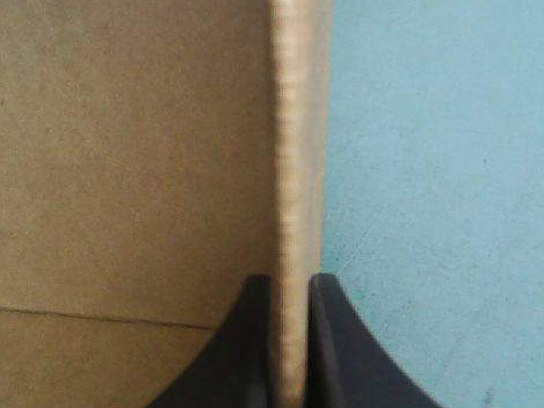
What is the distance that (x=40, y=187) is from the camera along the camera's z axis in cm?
19.1

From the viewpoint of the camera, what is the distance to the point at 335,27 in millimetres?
395

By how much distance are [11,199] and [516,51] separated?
13.25 inches

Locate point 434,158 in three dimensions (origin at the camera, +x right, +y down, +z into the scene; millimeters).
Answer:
(108, -30, 377)

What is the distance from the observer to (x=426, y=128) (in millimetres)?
381

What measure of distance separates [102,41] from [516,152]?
29.4 cm

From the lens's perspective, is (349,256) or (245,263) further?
(349,256)

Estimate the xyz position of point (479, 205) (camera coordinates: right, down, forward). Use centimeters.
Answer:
(13.4, 0.1, 37.0)

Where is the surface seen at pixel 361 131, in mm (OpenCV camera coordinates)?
(60, -49, 382)

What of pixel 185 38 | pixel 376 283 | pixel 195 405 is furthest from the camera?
pixel 376 283

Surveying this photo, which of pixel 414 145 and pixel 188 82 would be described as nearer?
pixel 188 82

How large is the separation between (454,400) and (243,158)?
245mm

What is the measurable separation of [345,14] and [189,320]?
0.900ft

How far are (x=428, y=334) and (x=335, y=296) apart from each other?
270mm

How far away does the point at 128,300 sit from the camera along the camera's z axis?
200mm

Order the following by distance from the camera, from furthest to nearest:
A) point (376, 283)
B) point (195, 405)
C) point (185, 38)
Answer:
point (376, 283)
point (185, 38)
point (195, 405)

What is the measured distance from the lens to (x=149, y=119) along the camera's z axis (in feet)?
0.589

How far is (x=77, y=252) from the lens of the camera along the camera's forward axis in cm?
19.7

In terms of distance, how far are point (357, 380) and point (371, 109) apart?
320mm

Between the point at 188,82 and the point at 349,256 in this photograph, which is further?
the point at 349,256

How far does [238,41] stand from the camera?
16.8cm

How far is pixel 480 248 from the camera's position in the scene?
366 mm

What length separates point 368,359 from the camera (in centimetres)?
8.8
